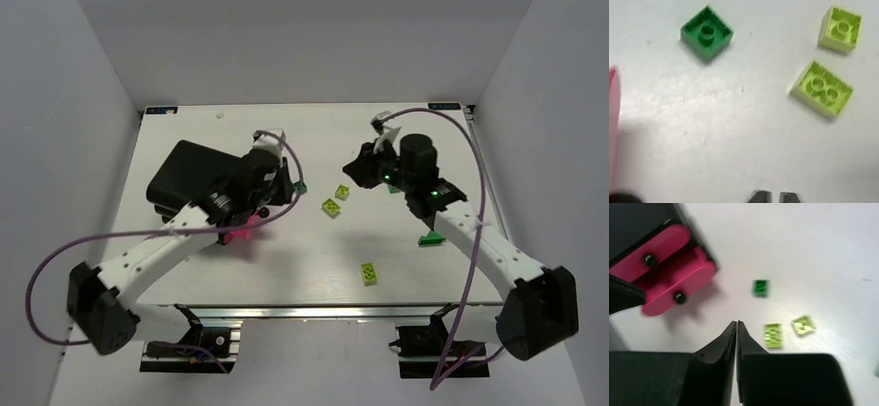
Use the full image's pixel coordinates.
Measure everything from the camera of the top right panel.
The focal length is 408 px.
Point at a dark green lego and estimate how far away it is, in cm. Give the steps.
Pixel: (707, 33)
Endpoints: (692, 18), (721, 51)
Size in the image = √((721 - 692)² + (51 - 18)²) = 44 px
Real size ≈ 3.5 cm
Distance from the camera = focal length · real size / size in the image = 408 · 3.5 / 44 = 32.5 cm
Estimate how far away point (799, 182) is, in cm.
37.3
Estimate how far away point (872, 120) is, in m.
0.398
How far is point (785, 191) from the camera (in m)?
0.368
